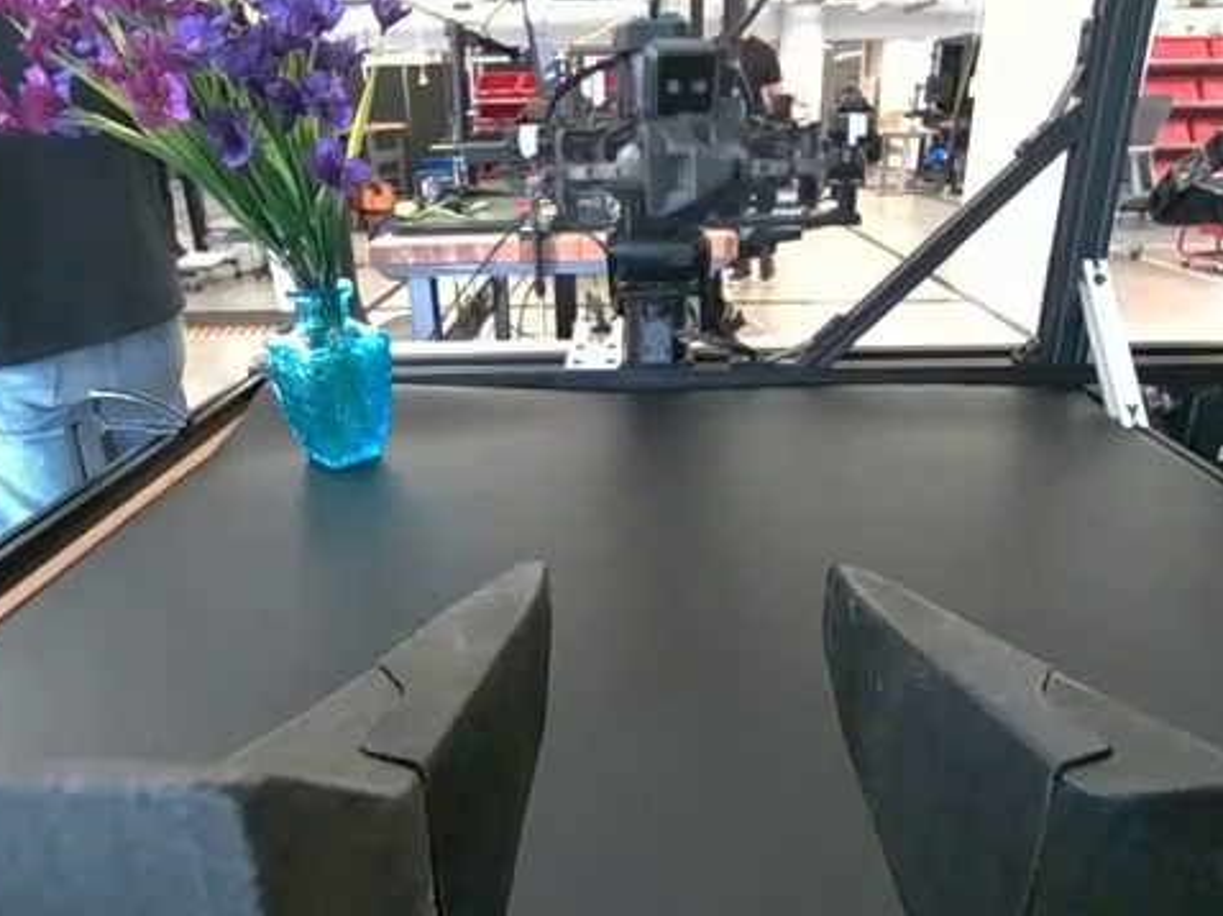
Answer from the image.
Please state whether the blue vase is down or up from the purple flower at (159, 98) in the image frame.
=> down
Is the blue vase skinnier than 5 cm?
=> no
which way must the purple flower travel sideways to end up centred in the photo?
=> right
